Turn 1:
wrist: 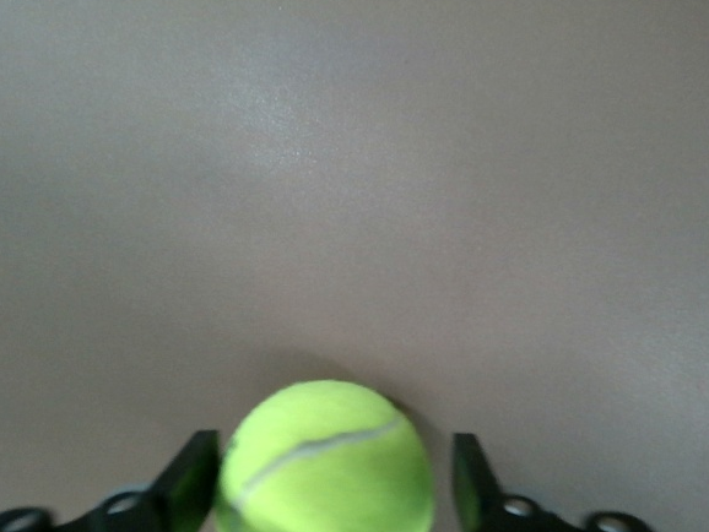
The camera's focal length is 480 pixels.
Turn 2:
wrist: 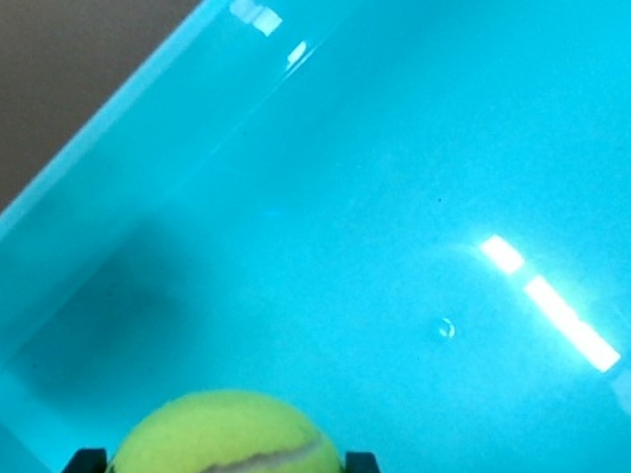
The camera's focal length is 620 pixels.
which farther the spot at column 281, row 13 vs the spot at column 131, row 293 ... The spot at column 131, row 293
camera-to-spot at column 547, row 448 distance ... 0.25m
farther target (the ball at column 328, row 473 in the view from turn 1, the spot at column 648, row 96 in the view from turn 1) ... The spot at column 648, row 96 in the view from turn 1
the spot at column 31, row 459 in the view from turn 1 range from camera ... 0.20m
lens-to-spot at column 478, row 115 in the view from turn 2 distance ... 0.24m
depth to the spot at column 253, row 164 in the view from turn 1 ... 0.19m
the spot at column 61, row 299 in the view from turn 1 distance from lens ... 0.20m
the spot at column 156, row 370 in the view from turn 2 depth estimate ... 0.24m
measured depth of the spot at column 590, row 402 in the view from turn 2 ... 0.25m
